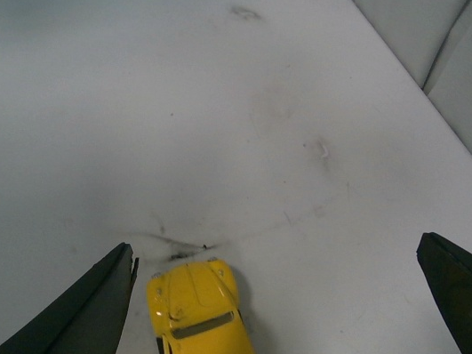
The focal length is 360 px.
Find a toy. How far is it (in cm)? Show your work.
Location: (198, 313)
Edge pixels: (155, 336), (240, 314)
Apparent size = √((240 - 155)² + (336 - 314)²) = 88 px
True size ≈ 4.0 cm
Distance = focal length · true size / apparent size = 360 · 4.0 / 88 = 16.4 cm
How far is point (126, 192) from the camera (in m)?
0.229
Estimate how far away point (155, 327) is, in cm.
16.1
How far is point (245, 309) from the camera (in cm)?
19.6
